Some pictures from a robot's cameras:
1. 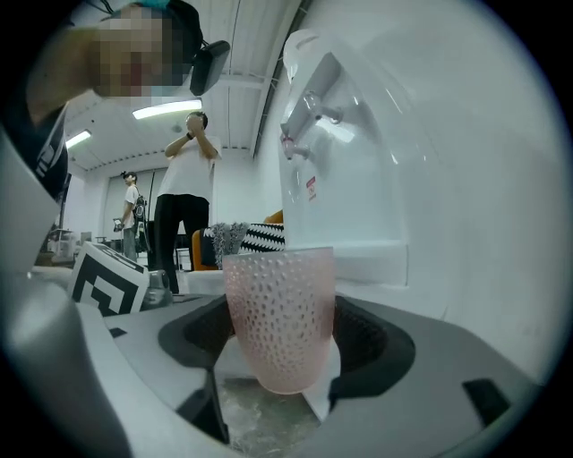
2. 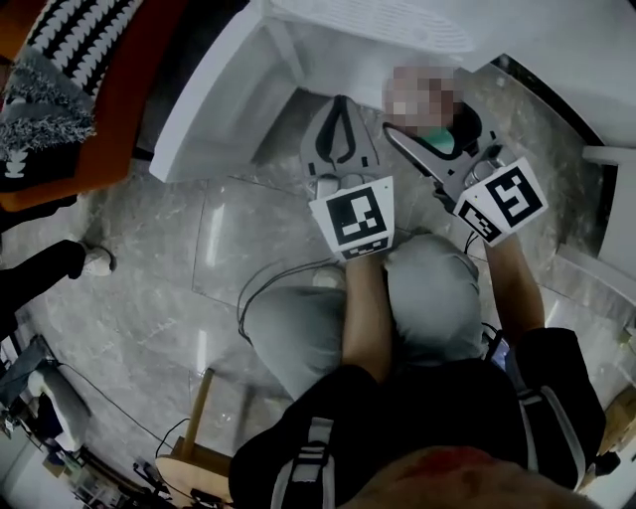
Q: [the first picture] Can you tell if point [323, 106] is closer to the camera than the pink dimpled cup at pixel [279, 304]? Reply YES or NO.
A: NO.
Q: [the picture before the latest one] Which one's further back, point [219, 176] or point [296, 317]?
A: Point [219, 176].
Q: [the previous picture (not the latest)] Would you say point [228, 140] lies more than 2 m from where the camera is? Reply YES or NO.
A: YES.
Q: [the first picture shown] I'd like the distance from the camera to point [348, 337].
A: 0.060 m.
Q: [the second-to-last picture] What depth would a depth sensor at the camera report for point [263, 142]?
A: 2.300 m.
